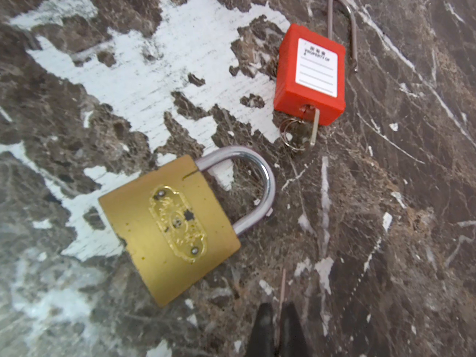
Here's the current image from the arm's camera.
Question: Is the brass padlock seen at (x=166, y=214) too wide to be grasped by fingers that can open only to 2 centimetres? (Y/N)
Answer: Y.

Question: To bring the brass padlock seen at (x=166, y=214) to the red padlock seen at (x=312, y=66), is the motion to the right or to the left in the image?
Answer: Right.

Question: quick one: in the image, would the brass padlock seen at (x=166, y=214) go down or up to get to the red padlock seen at (x=312, y=66)?
Answer: Up.

